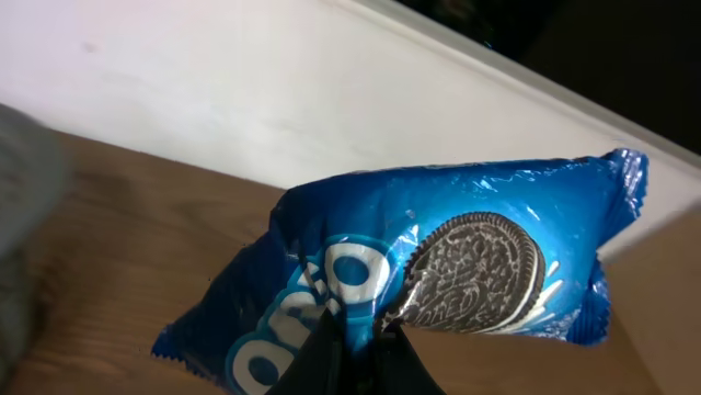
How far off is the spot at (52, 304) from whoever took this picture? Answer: Along the camera's viewing axis, the spot at (52, 304) is 0.420 m out.
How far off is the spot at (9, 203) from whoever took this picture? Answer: Along the camera's viewing axis, the spot at (9, 203) is 0.216 m out.
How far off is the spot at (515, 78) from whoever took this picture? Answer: Along the camera's viewing axis, the spot at (515, 78) is 0.565 m out.
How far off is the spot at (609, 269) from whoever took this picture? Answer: Along the camera's viewing axis, the spot at (609, 269) is 1.011 m out.
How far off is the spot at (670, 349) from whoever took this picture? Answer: Along the camera's viewing axis, the spot at (670, 349) is 0.843 m out.
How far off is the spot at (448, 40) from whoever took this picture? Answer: Along the camera's viewing axis, the spot at (448, 40) is 0.526 m out.
